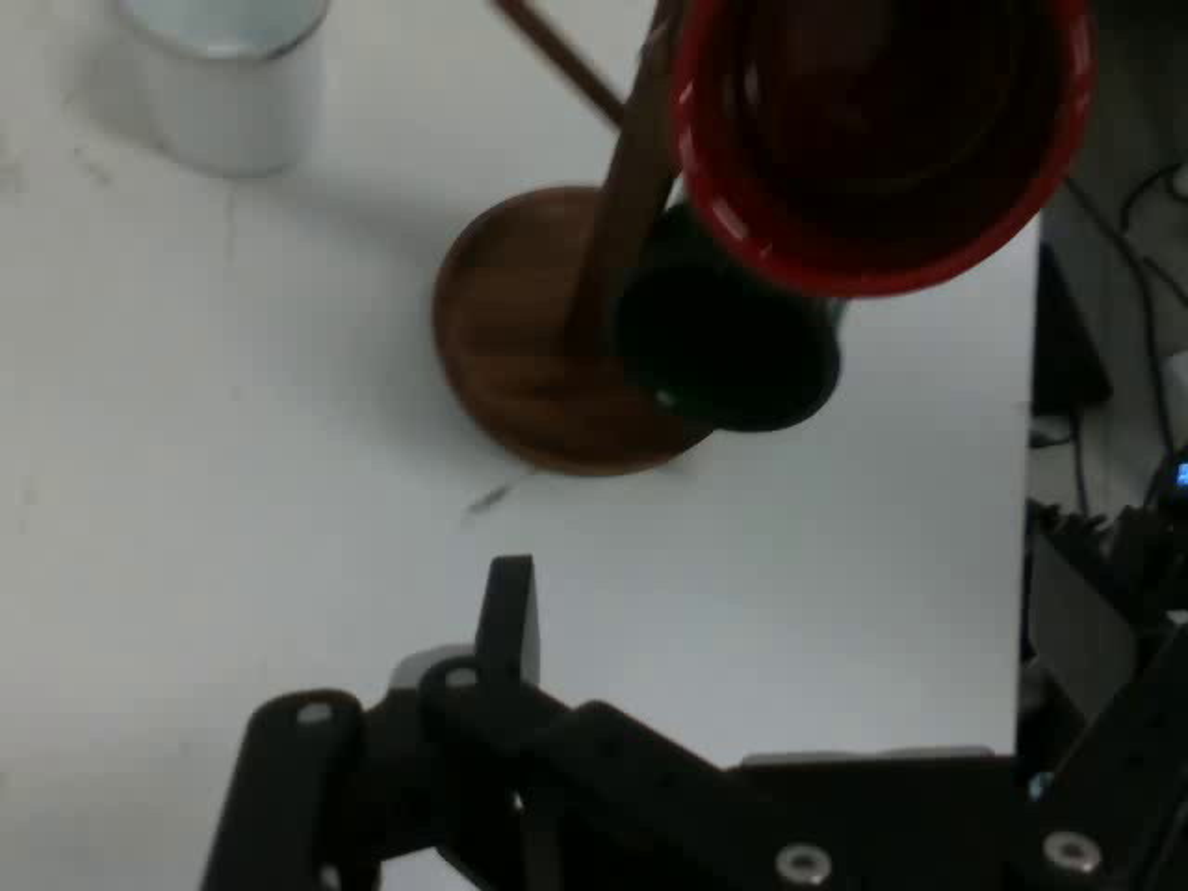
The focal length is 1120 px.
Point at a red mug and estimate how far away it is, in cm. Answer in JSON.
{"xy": [867, 143], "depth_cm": 35.0}
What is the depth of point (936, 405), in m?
0.544
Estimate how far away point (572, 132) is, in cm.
56.1
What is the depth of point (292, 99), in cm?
47.7
